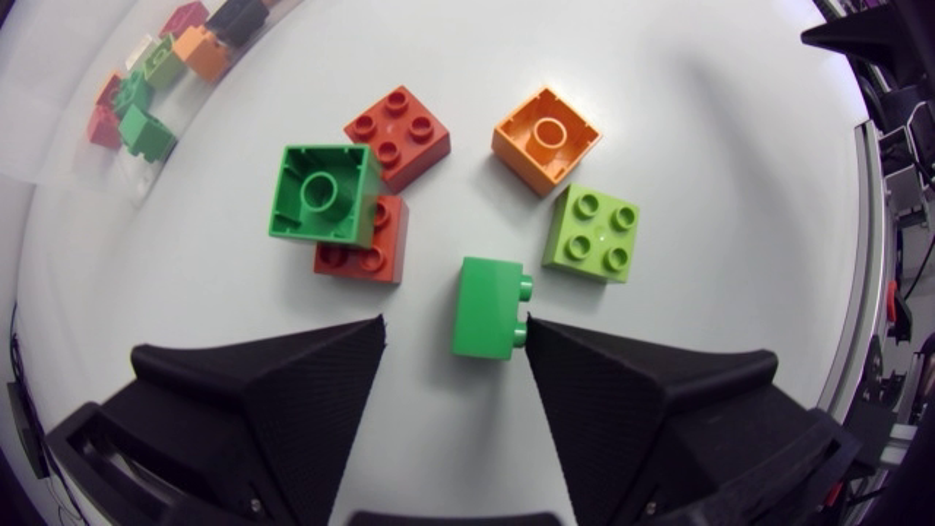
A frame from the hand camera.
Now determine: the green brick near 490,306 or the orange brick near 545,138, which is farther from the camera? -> The orange brick lies farther out.
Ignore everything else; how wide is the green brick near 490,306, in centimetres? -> Around 2.0 cm across.
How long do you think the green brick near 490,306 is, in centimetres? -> Maybe 3.2 cm.
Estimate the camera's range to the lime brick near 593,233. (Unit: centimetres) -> Looks like 11.7 cm.
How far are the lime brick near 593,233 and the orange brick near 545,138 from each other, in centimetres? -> Somewhere around 4.4 cm.
